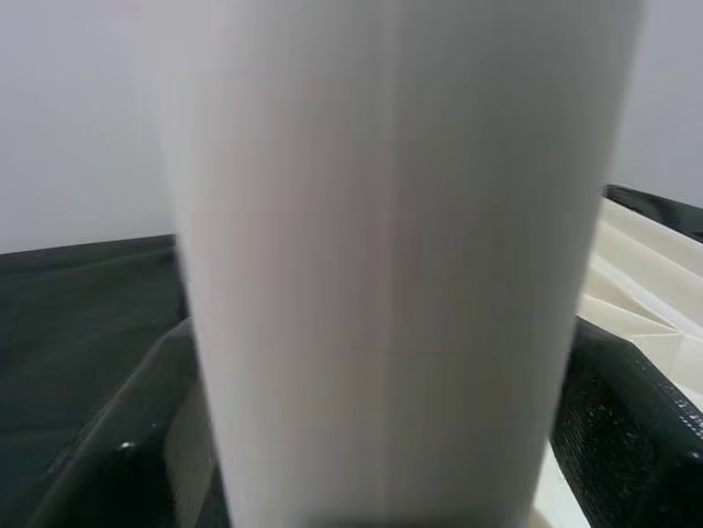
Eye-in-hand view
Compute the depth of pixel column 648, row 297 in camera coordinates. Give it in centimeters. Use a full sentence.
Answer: Pixel column 648, row 297 lies at roughly 29.1 centimeters from the camera.
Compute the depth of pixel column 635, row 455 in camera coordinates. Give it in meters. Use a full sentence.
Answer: The z-distance from the camera to pixel column 635, row 455 is 0.061 meters.
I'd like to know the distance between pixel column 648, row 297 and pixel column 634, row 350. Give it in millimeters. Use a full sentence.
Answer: Measured point to point, pixel column 648, row 297 and pixel column 634, row 350 are 264 millimeters apart.
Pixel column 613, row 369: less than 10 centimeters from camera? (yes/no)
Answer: Yes.
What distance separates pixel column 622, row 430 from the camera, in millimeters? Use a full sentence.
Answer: Seen from the camera, pixel column 622, row 430 lies at a depth of 63 millimeters.
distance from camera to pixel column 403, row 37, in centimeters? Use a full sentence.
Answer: From the viewpoint of this photo, pixel column 403, row 37 is 4.4 centimeters away.
